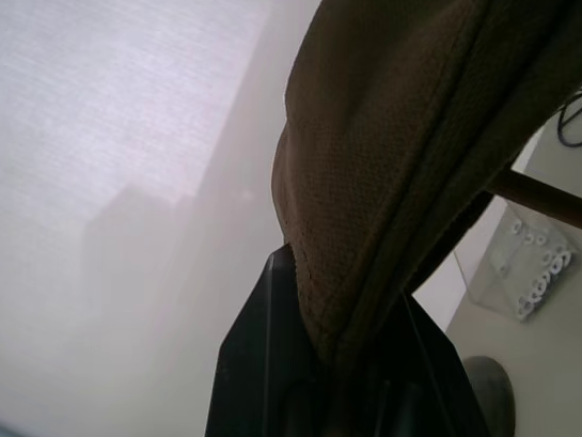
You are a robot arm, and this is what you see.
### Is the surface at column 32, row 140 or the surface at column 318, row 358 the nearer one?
The surface at column 318, row 358

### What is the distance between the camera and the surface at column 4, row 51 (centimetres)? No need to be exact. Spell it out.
Sixty-five centimetres

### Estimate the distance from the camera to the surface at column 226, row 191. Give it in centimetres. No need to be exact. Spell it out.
Sixty-eight centimetres

